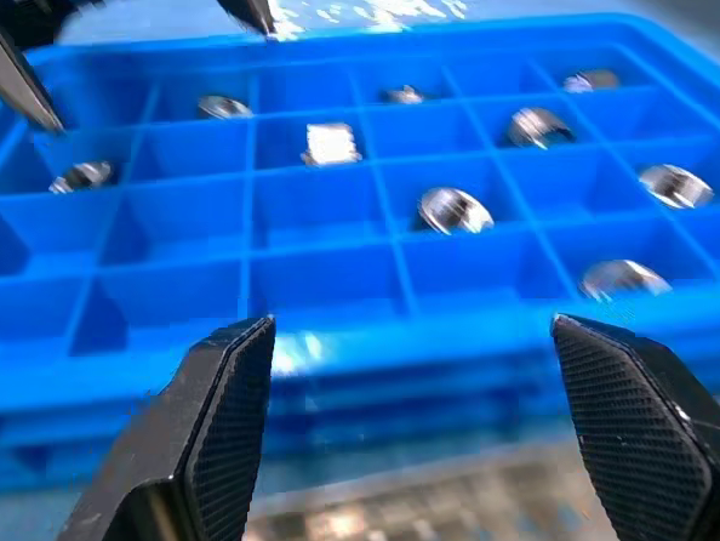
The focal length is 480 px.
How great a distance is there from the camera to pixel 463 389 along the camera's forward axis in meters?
0.138

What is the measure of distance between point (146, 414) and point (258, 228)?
0.150m

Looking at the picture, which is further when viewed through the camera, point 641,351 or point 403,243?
point 403,243

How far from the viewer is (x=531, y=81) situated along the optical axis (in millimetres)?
278

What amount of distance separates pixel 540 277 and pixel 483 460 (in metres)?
0.071

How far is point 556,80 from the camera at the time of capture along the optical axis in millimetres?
288

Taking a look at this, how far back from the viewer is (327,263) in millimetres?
177

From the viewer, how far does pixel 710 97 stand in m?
0.229

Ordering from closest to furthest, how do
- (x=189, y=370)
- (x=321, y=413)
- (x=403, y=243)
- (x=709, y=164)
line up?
(x=189, y=370), (x=321, y=413), (x=403, y=243), (x=709, y=164)

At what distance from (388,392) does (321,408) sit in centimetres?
1.9

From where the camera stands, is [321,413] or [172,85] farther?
[172,85]

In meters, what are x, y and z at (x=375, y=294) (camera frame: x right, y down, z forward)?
(0.006, 0.010, 0.192)

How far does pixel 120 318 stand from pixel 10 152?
10.3 cm

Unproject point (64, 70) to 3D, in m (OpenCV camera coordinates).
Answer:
(-0.156, -0.106, 0.250)

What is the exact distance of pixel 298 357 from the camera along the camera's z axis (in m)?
0.118

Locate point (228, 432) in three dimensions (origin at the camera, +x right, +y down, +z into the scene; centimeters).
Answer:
(-2.0, 2.4, 7.1)

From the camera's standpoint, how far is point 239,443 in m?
0.076

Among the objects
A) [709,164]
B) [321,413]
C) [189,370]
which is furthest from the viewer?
[709,164]

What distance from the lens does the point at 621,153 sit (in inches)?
8.89

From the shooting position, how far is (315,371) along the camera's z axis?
0.383 ft

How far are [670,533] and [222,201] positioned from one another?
0.623 ft

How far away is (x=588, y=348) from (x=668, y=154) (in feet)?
0.612

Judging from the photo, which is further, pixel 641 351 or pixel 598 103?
pixel 598 103
